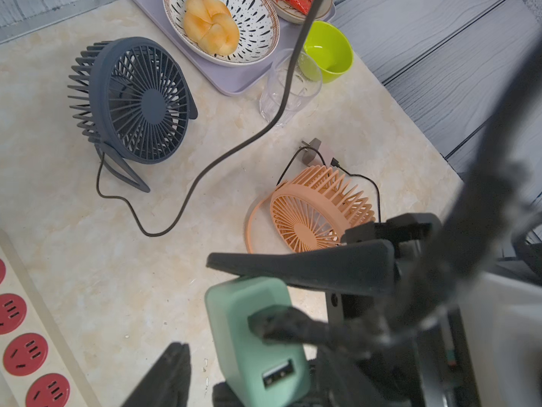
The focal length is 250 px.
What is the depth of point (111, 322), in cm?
30.9
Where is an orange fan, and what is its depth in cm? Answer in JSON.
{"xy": [314, 209], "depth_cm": 28.9}
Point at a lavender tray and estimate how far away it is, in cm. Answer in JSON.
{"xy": [231, 80], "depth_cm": 44.0}
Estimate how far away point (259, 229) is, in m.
0.398
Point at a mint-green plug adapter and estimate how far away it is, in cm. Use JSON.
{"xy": [264, 370], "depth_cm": 9.1}
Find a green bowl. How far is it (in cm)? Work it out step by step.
Position in the image: (327, 45)
Endpoints: (313, 23), (343, 73)
Size in the image = sqrt((343 - 313)**2 + (73 - 23)**2) = 58 px
True size ~ 10.8 cm
Depth = focal length * true size / size in the image = 250 * 10.8 / 58 = 46.6 cm
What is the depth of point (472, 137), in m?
0.585
